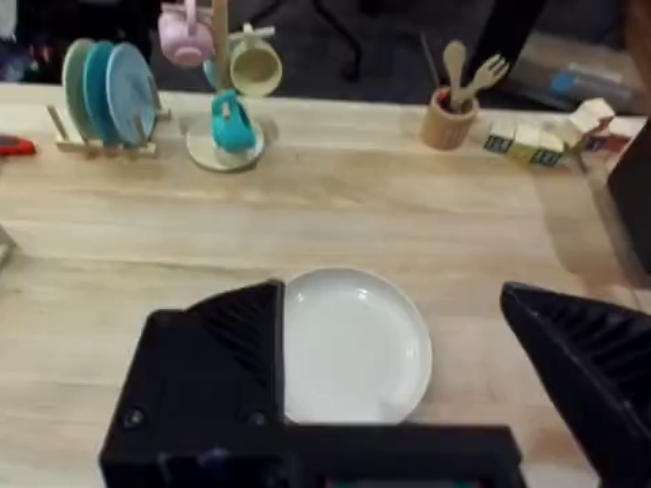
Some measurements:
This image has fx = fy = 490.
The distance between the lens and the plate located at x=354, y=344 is 0.52 meters.
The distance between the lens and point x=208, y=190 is 0.60 meters.
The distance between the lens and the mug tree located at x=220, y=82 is 0.55 meters.
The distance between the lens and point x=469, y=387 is 0.51 meters.
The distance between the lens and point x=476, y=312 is 0.55 meters.
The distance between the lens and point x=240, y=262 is 0.55 meters.
